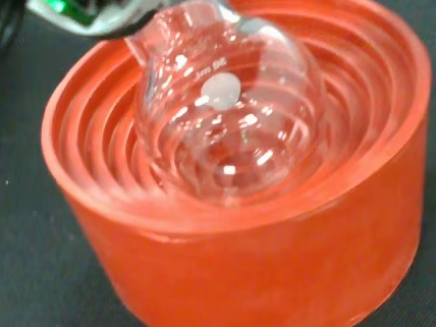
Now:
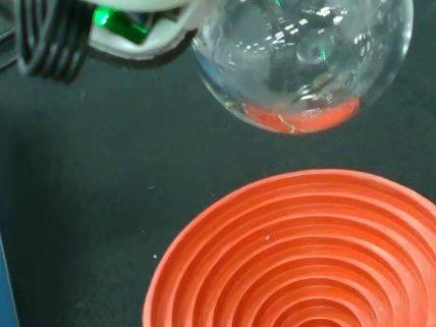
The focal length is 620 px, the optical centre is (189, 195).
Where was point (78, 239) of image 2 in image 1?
[17, 78]
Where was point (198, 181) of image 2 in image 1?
hidden
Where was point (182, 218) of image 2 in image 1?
hidden
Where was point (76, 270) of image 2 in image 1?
[8, 105]
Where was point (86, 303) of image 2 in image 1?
[11, 135]
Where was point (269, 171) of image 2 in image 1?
hidden
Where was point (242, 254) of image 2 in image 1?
hidden
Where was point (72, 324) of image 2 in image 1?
out of view
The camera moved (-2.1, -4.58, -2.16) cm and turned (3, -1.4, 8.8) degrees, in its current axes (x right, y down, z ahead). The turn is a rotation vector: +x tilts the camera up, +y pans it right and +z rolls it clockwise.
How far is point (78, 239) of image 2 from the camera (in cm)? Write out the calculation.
In image 1: (17, 78)
Lens distortion: small
Without the rotation = (17, 78) rotated by (-3, 1.4, -8.8) degrees = (21, 138)
Parallax in y = 138 - 239 = -101 px
Pixels from centre = 138 - 195 = -57 px
Depth = (focal length * move down - pixels from centre * move ahead) / parallax = (620 * (-4.58) - (-57) * (-2.16)) / (-101) = (-2839.6 - 123.12) / (-101) = -2962.72 / (-101) = 29.3 cm
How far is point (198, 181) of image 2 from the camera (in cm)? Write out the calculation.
In image 1: hidden, so can't triangulate
Estimated depth ≈ 29.5 cm
